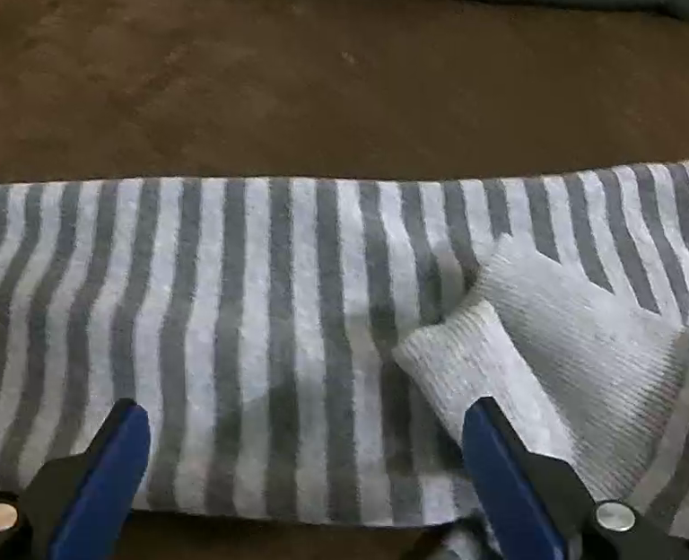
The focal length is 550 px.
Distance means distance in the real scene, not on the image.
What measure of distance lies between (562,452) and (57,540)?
14.1 centimetres

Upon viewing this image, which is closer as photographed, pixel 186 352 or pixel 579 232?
pixel 186 352

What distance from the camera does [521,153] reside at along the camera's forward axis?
0.262 metres

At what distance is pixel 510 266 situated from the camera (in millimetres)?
183

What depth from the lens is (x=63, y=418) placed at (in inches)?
6.79

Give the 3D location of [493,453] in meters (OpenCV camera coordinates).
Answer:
(0.029, 0.033, 0.100)

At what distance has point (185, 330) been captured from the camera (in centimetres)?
19.3

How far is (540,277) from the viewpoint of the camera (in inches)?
7.02

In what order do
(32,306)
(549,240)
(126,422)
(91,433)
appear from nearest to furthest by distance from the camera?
(126,422) → (91,433) → (32,306) → (549,240)

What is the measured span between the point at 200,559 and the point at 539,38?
0.340m

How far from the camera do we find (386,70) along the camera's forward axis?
0.293 meters

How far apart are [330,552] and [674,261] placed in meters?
0.184

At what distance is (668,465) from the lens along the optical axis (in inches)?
5.28

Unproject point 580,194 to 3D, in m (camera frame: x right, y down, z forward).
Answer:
(0.107, -0.038, 0.233)

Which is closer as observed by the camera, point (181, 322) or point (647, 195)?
point (181, 322)

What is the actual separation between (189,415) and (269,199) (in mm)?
96

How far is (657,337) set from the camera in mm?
161
